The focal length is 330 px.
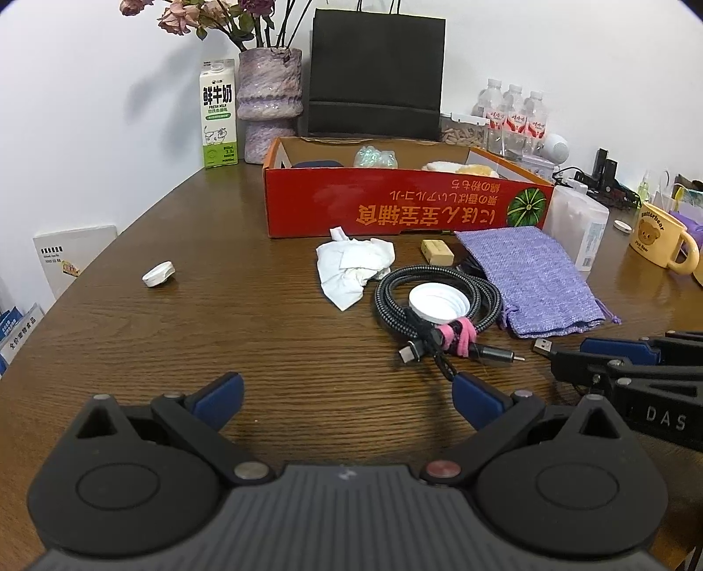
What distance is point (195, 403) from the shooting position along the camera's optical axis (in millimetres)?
101

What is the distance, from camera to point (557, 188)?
26.6 cm

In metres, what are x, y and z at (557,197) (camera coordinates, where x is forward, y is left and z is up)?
(0.264, -0.204, 0.094)

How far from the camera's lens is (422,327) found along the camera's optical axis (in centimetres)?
19.0

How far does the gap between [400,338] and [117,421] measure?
0.551 ft

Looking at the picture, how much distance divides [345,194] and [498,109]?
0.574 metres

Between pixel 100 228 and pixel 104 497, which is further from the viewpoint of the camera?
pixel 100 228

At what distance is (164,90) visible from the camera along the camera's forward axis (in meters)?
0.577

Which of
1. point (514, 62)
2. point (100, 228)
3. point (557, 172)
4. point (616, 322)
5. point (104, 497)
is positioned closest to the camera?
point (104, 497)

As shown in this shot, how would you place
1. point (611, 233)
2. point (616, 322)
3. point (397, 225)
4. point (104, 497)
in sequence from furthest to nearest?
point (611, 233)
point (397, 225)
point (616, 322)
point (104, 497)

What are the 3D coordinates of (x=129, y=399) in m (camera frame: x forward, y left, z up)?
(0.152, 0.127, -0.061)

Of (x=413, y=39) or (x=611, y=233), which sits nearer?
(x=611, y=233)

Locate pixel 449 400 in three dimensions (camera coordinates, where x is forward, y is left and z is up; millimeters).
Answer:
(166, -55, -58)

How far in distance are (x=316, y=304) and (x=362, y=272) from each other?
0.134 feet

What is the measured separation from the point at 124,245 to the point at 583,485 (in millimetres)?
411

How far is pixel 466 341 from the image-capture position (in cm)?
18.6

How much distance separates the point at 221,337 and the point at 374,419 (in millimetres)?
111

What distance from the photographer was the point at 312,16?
515mm

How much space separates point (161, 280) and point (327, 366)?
0.524 ft

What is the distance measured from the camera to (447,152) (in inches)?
19.73

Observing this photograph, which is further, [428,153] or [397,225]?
[428,153]

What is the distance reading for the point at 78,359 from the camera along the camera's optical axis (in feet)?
0.555

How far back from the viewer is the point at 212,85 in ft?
1.679
